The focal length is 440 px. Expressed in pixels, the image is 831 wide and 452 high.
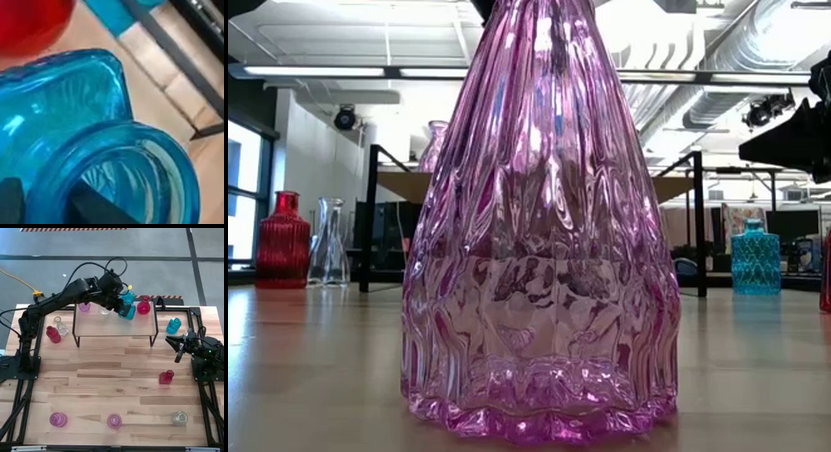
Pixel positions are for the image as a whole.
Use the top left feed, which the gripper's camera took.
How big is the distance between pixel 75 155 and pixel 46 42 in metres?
0.144

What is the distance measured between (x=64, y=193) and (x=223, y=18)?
0.518 metres

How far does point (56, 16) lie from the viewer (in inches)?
8.87

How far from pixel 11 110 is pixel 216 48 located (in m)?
0.474

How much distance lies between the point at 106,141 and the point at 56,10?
126 mm

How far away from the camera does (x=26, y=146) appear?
0.389ft

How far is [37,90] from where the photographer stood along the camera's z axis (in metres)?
0.122

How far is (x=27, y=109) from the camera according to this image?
121 mm

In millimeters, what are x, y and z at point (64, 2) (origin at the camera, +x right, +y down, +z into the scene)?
(-24, -55, 222)

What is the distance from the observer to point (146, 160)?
12.4 centimetres

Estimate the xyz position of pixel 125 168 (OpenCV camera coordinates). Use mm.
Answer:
(3, 15, 121)

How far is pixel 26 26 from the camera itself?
0.726ft

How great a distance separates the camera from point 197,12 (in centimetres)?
54.7

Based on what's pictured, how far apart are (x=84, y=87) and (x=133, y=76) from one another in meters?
0.176

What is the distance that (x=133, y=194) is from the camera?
12.3 centimetres

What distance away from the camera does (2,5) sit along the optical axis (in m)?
0.213

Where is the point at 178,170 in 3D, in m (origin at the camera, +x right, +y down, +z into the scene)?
(0.018, 0.016, 0.129)

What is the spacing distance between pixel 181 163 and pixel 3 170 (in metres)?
0.049
